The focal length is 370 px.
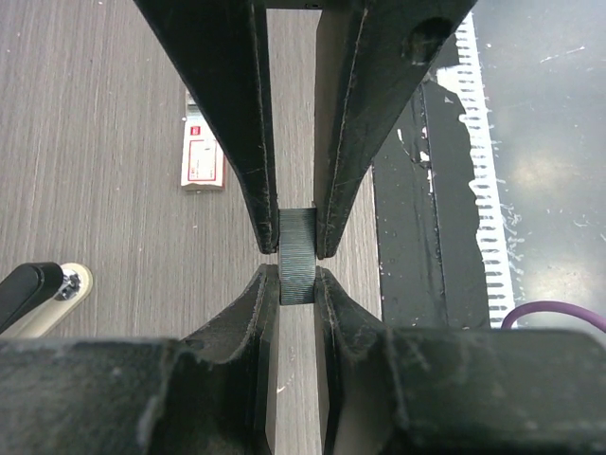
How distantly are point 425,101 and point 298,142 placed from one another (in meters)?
0.144

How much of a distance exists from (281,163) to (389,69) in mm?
306

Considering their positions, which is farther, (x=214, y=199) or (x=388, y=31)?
(x=214, y=199)

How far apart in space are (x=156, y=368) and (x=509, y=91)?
47.2 cm

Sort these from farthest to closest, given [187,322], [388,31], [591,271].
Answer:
1. [591,271]
2. [187,322]
3. [388,31]

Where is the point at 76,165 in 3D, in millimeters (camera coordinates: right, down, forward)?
(-224, -63, 363)

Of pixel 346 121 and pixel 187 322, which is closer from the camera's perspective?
pixel 346 121

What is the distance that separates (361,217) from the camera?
365 mm

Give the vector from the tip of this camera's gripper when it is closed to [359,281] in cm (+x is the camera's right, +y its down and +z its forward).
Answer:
(5.6, 3.0, 20.1)

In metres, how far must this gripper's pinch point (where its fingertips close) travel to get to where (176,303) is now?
0.225

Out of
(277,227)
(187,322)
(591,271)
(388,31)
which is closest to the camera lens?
(388,31)

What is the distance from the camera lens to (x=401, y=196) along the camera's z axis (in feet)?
1.218

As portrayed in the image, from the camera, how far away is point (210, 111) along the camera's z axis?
7.8 cm

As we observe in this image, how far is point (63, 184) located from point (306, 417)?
1.035 ft

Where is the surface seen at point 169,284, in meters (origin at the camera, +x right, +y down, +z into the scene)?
(-0.124, 0.051, 0.341)

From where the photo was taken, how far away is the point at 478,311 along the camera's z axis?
0.346m

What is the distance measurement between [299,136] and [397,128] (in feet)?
0.339

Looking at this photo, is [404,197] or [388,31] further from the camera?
[404,197]

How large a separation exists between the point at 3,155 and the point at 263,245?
0.379m

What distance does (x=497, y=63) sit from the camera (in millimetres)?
412

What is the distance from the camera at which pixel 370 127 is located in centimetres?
8.4

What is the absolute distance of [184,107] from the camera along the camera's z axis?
0.382 m

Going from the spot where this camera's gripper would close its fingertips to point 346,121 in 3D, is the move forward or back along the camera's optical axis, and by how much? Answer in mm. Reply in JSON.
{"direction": "back", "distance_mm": 67}

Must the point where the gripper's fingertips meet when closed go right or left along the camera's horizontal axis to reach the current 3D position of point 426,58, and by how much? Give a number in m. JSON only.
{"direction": "right", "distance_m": 0.027}

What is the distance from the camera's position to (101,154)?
0.366 metres

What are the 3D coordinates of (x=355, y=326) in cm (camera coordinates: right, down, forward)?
(1.2, 2.3, 8.7)

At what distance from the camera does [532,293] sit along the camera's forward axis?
353mm
